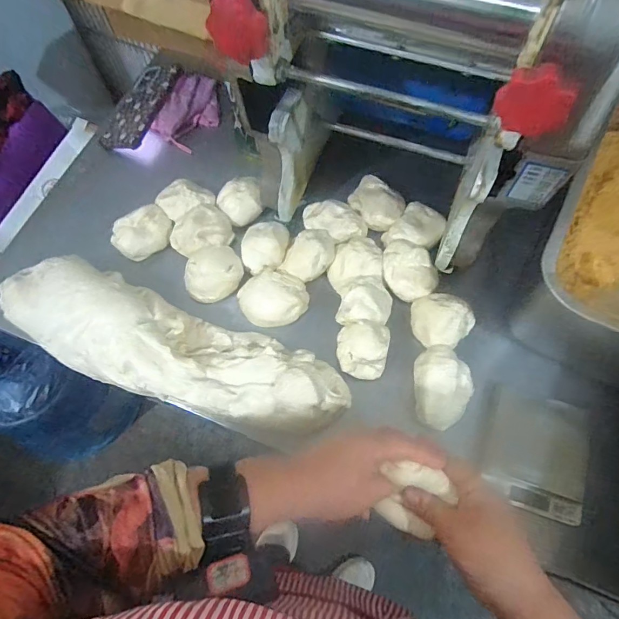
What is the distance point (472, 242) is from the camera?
1.633 feet

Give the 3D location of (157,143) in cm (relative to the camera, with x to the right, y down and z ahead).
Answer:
(-23.4, -25.6, 65.9)

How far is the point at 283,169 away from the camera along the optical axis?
518 millimetres

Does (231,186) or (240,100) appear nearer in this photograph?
(240,100)

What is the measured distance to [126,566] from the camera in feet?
0.945

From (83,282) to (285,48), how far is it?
33.8 cm

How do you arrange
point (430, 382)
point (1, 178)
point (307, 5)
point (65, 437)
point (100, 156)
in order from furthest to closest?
point (65, 437) → point (1, 178) → point (100, 156) → point (430, 382) → point (307, 5)

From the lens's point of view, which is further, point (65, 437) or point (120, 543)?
point (65, 437)

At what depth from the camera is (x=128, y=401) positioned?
1207 millimetres

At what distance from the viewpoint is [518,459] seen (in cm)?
46.9

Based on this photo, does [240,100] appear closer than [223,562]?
No

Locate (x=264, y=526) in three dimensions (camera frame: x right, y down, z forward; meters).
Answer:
(-0.034, 0.165, 0.324)

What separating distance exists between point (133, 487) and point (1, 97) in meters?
0.918

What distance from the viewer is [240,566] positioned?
302 millimetres

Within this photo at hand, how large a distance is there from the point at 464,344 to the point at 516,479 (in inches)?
7.31

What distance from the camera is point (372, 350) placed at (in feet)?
1.559

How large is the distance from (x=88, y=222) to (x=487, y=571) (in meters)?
0.627

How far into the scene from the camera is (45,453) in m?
1.045

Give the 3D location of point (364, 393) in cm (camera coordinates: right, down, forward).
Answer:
(6.7, 10.2, 51.9)

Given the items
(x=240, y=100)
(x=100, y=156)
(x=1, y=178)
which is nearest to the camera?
(x=240, y=100)

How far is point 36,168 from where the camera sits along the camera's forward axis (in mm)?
884

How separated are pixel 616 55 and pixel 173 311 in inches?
18.03

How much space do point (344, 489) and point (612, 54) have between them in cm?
34.5
